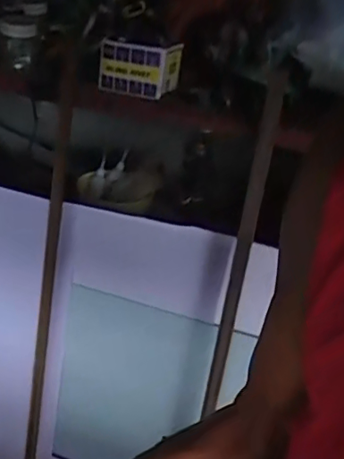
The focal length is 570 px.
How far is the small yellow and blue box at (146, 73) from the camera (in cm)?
93.2
